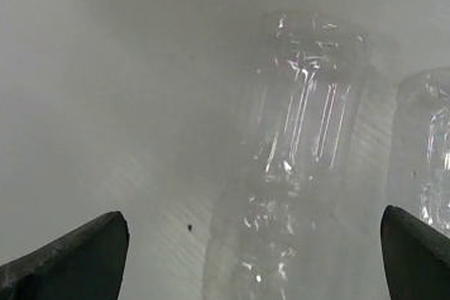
Input: Is the bottle at 266,256 beyond where the jaws end up after a 13 cm advance along their pointing direction? Yes or no?
Output: No
Input: Determine the left-right offset of the bottle at 266,256 from the fingertips.
Output: 0.3 cm right
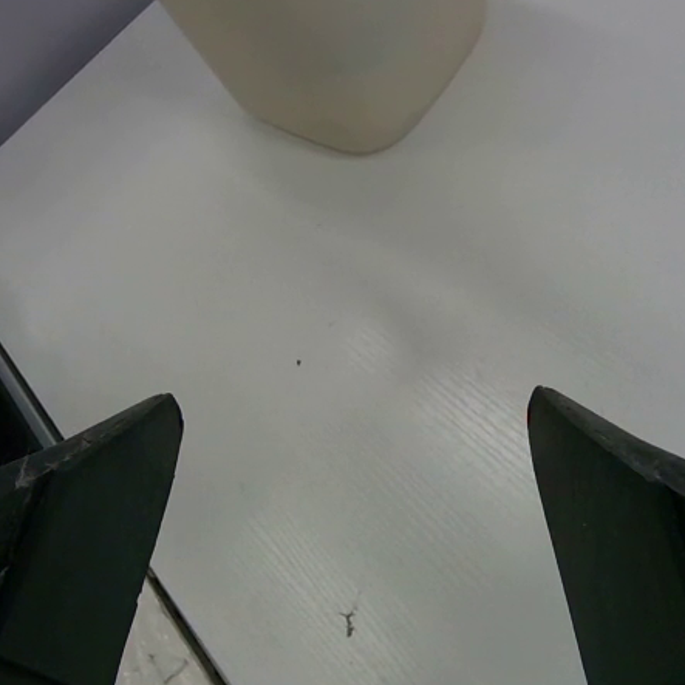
Input: Is the bottle at 334,45 beyond where the jaws end up after a 67 cm advance along their pointing direction? Yes or no?
Output: No
Input: Determine the left-right offset of the bottle at 334,45 from the fingertips.
Output: 1.6 cm left
